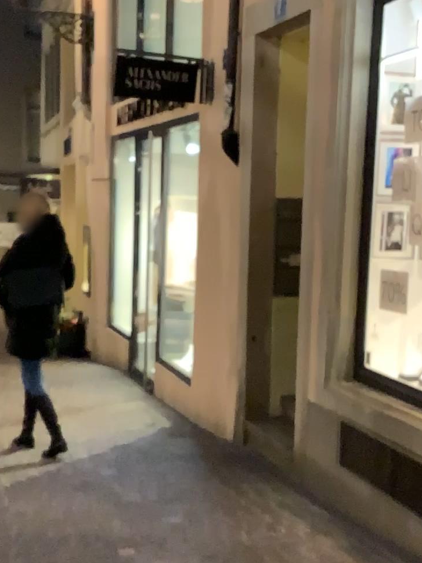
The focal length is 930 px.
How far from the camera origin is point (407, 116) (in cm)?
452

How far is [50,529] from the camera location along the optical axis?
443 centimetres

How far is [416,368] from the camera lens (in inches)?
186

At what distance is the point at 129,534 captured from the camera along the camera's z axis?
437cm
